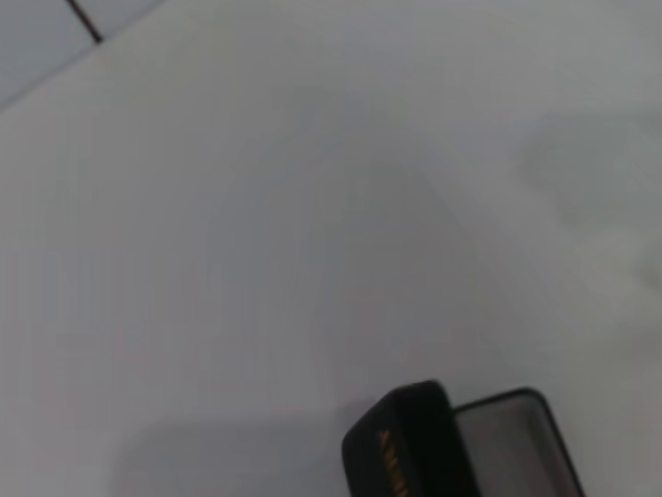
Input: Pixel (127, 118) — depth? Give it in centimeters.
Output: 54.2
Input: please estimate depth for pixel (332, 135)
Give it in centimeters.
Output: 53.3
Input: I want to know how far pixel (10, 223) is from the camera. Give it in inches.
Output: 20.1
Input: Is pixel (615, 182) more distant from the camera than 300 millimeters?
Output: Yes.
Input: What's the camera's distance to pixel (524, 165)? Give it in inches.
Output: 20.6
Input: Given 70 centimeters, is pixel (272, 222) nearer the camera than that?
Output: Yes.
